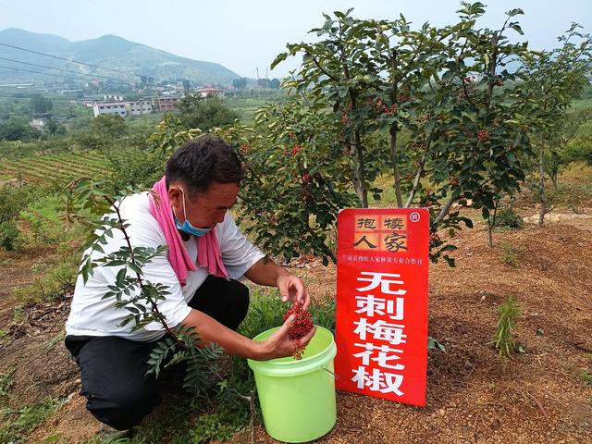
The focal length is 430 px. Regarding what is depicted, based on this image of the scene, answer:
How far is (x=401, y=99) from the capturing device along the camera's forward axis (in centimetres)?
210

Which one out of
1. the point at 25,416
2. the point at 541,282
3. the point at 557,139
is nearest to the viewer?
the point at 25,416

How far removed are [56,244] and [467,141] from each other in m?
7.43

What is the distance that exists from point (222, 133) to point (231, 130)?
6 cm

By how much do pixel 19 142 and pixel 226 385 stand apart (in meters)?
49.2

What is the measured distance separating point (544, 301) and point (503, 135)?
1.88 meters

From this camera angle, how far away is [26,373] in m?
2.84

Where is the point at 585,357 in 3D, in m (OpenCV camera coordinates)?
(1.70, 0.80, 2.52)

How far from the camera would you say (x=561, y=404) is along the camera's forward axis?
204 centimetres

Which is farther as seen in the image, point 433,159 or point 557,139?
point 557,139

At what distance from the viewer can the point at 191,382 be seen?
1.84 m

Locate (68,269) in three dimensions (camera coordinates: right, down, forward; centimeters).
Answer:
(-239, 50, 451)

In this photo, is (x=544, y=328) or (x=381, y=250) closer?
(x=381, y=250)

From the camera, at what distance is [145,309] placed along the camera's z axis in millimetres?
1637

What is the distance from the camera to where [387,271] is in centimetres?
204

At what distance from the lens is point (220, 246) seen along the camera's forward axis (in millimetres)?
2402

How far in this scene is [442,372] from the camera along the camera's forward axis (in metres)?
2.32

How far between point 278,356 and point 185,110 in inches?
1477

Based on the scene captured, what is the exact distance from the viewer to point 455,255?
15.1 feet

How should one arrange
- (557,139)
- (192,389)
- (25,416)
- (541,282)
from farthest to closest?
(557,139)
(541,282)
(25,416)
(192,389)

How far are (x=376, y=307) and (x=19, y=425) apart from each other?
81.9 inches

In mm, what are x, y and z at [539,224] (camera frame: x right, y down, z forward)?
(3104, 29, 5453)

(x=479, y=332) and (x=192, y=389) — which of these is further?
(x=479, y=332)
